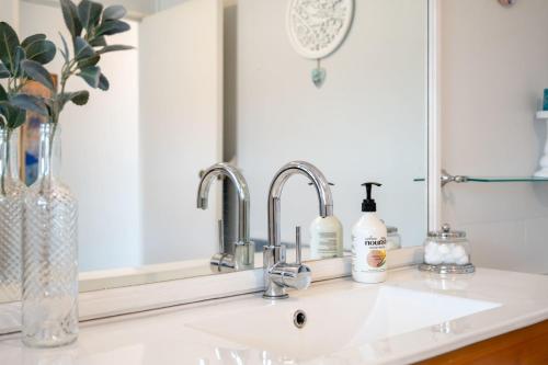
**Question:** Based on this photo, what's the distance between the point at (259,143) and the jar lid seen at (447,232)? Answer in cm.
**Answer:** Looks like 44.6 cm.

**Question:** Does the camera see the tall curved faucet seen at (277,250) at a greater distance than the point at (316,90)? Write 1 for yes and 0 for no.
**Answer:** 0

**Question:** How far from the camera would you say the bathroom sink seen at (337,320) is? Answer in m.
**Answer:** Its depth is about 1.730 m.

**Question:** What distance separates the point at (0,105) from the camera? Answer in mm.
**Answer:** Close to 1446 mm.

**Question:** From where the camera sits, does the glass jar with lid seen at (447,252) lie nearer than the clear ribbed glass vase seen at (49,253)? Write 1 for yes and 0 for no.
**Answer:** 0

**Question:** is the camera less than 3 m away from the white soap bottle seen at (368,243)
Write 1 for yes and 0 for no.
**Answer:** 1

